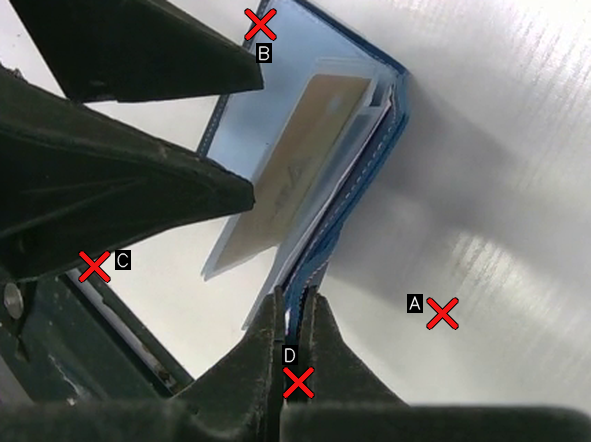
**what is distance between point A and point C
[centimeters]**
About 25.6 cm apart.

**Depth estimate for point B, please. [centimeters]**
25.1 cm, roughly.

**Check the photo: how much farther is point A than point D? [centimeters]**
Point A is farther by 12.6 cm.

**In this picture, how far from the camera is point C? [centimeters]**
Point C sits about 37.7 cm away.

